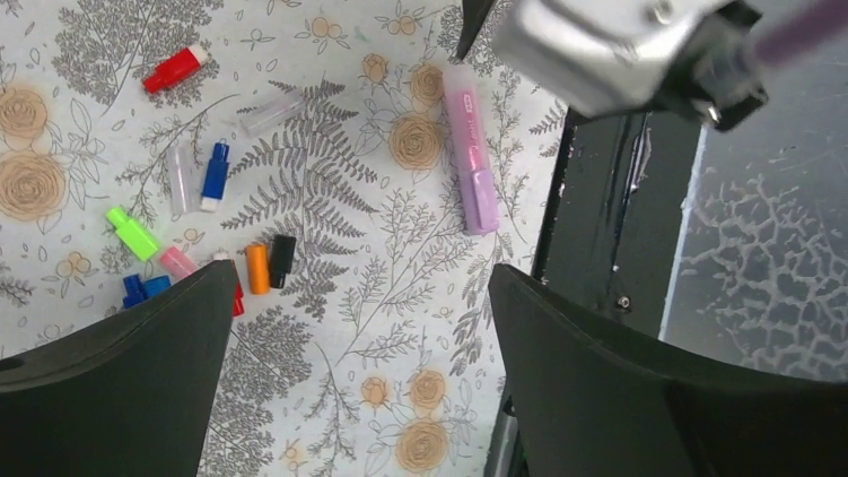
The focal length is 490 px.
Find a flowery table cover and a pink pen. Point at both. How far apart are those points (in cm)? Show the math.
Flowery table cover: pixel (41, 18), depth ~ 27.3 cm
Pink pen: pixel (477, 182), depth ~ 33.5 cm
Gap across the image ~ 27.5 cm
Depth gap = 33.5 - 27.3 = 6.2 cm
Distance = sqrt(gap across the image**2 + depth gap**2) = sqrt(27.5**2 + 6.2**2) = 28.2 cm
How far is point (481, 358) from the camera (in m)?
0.355
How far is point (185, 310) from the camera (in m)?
0.108
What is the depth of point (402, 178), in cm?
33.5
